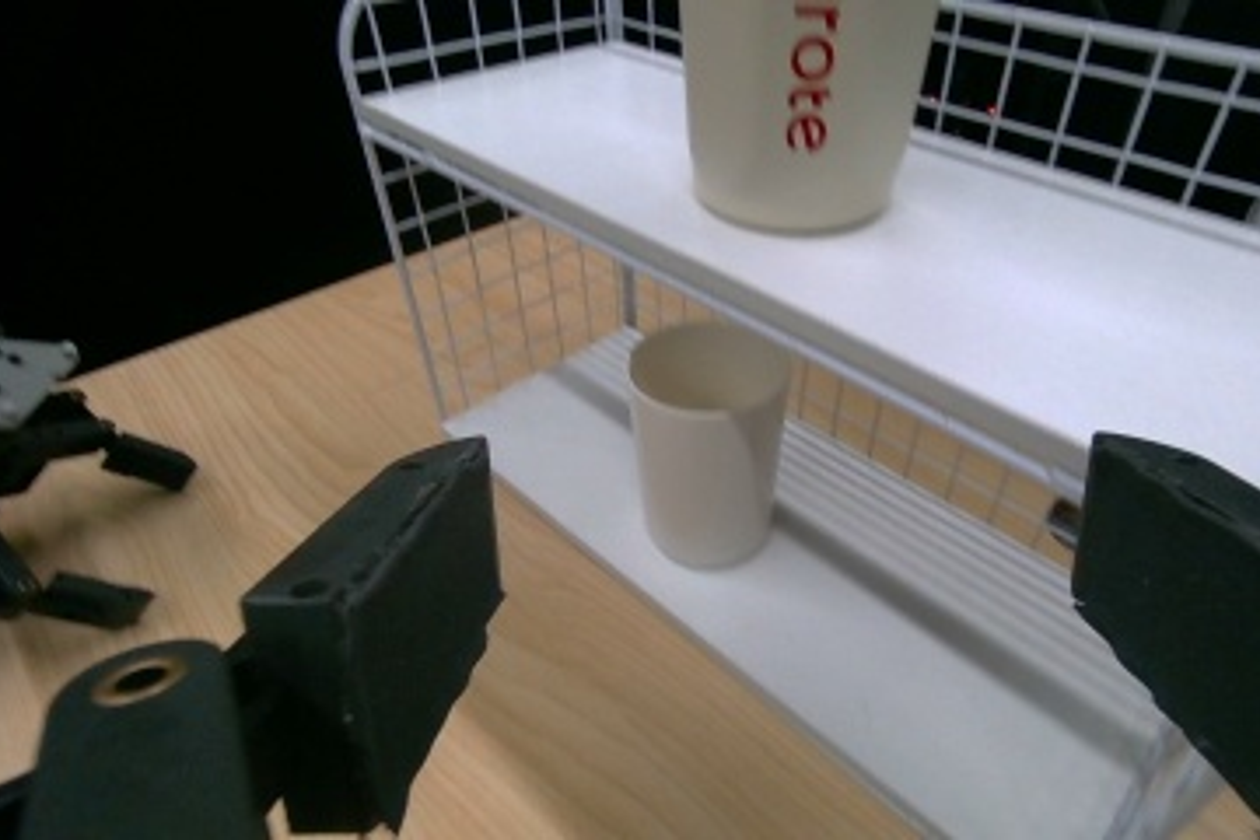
the cup at x=708, y=372 aperture needed: 63mm
the cup at x=708, y=372 end-to-end length: 115mm
depth of the cup at x=708, y=372: 366mm
